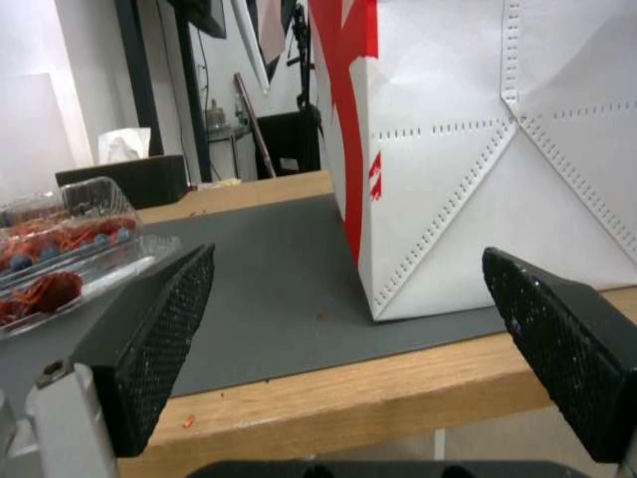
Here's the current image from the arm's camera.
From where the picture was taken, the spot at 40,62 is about 0.708 m away.
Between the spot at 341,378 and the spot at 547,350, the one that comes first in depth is the spot at 547,350.
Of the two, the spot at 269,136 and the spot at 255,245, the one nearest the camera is the spot at 255,245.
